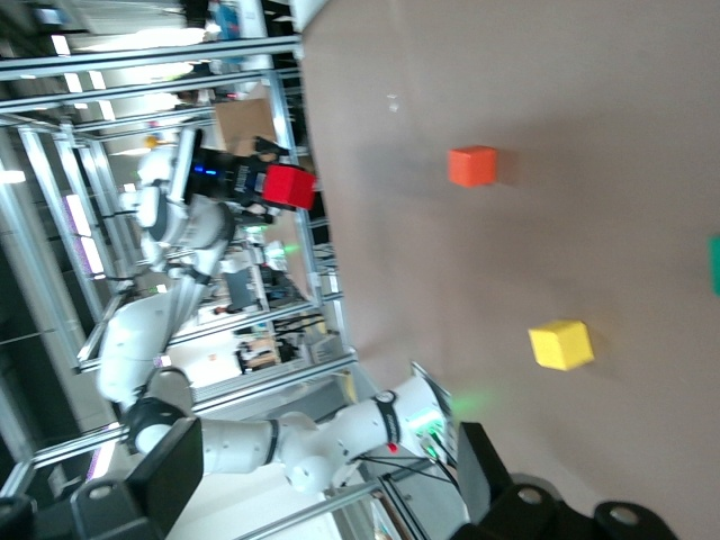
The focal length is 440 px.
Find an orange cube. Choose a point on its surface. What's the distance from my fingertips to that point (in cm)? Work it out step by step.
Where the fingertips would meet: pixel (334, 430), depth: about 16.4 cm
Orange cube: pixel (474, 163), depth: about 62.2 cm
Forward = object depth - fingertip depth = 62.2 - 16.4 = 45.8 cm
Right of the fingertips: about 17.0 cm
Down from the fingertips: about -21.4 cm
Distance = sqrt(forward^2 + right^2 + down^2) = sqrt(45.8^2 + 17.0^2 + (-21.4)^2) = 53.3 cm
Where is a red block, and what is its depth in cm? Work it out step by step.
Position in the image: (288, 185)
Edges: (264, 181), (313, 190)
Size in the image = sqrt((313 - 264)^2 + (190 - 181)^2) = 50 px
Actual size: about 6.1 cm
Distance = focal length * actual size / size in the image = 440 * 6.1 / 50 = 53.7 cm
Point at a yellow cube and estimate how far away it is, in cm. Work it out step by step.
Position in the image: (560, 342)
Edges: (555, 320), (567, 369)
Size in the image = sqrt((567 - 555)^2 + (369 - 320)^2) = 50 px
Actual size: about 6.4 cm
Distance = focal length * actual size / size in the image = 440 * 6.4 / 50 = 56.3 cm
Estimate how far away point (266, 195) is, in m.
0.534
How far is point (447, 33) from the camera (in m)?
0.663
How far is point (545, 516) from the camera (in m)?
0.097
